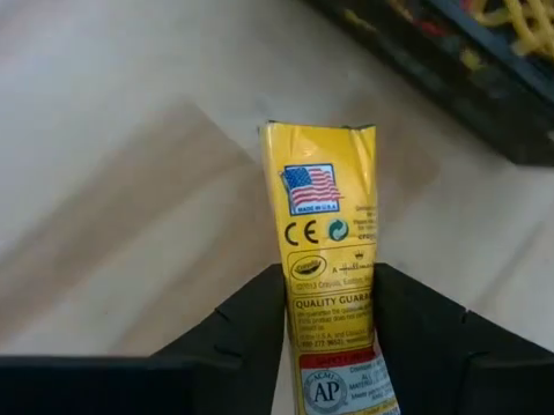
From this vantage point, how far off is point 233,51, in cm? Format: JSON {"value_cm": 13.3}
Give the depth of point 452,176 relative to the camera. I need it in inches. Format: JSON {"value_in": 5.5}
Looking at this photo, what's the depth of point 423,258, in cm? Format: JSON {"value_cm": 13.6}
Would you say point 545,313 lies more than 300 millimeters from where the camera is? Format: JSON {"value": false}
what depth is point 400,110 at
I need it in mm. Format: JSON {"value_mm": 139}
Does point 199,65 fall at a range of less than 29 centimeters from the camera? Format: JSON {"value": true}
